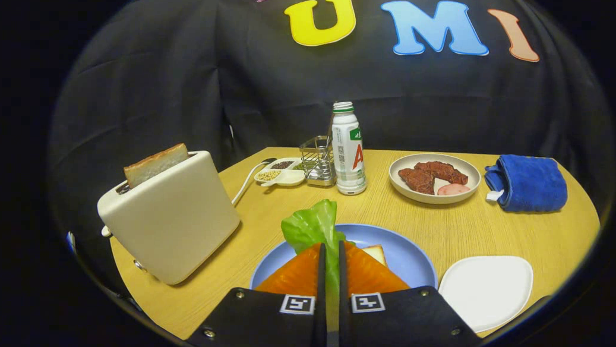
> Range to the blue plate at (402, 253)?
195mm
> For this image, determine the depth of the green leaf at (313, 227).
159mm
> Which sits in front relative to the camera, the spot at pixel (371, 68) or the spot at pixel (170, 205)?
the spot at pixel (170, 205)
